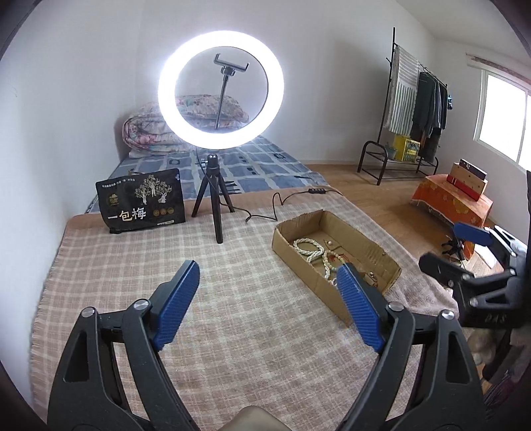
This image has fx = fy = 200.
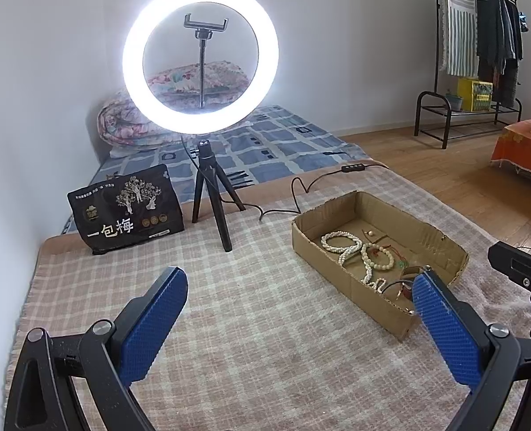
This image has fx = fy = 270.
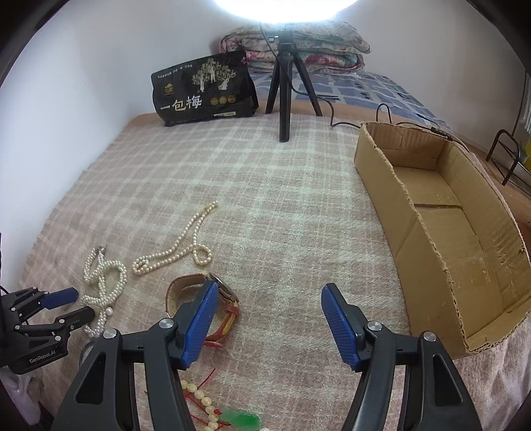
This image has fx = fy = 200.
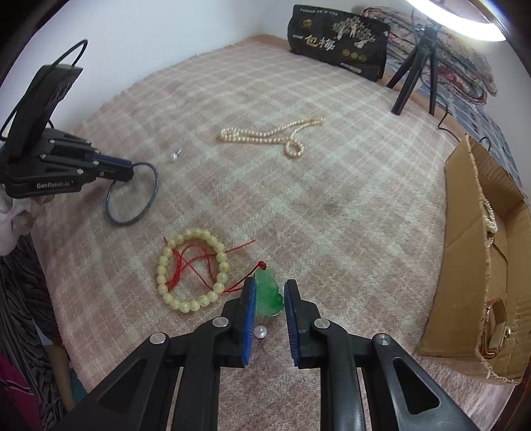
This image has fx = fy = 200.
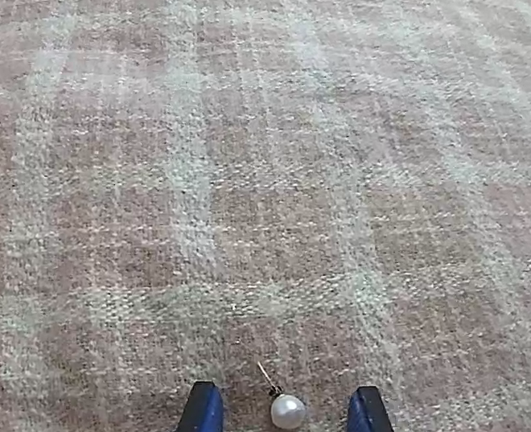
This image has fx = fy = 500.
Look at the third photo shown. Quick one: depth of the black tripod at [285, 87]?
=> 10.6 inches.
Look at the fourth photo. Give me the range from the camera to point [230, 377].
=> 4.3 inches.
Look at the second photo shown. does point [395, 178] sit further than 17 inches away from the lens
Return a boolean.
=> True
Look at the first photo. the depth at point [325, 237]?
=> 20.1 inches.
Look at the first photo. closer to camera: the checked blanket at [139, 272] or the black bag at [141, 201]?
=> The checked blanket.
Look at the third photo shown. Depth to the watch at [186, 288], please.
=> 6.3 inches.
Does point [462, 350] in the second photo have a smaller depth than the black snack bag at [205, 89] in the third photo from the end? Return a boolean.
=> True
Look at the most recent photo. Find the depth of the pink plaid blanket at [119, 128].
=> 6.0 inches.
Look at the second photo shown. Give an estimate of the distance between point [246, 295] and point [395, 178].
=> 19.2 inches.
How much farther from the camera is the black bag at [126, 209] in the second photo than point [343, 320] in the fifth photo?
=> 15.0 inches.
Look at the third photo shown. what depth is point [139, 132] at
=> 16.6 inches.
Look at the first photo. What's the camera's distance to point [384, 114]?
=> 62.6 inches.
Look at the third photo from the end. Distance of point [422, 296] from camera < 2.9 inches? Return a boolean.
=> False
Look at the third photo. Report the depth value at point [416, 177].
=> 8.8 inches.
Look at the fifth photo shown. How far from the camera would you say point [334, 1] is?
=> 8.1 inches.
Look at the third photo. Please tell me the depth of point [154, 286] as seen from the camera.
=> 6.7 inches.
